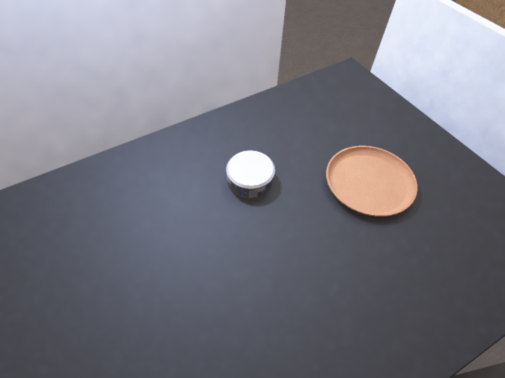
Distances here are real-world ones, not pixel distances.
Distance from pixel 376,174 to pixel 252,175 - 23.0 centimeters
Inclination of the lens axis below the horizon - 54 degrees
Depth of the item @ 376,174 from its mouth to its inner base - 1.2 centimeters
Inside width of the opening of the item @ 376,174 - 15.0 centimeters
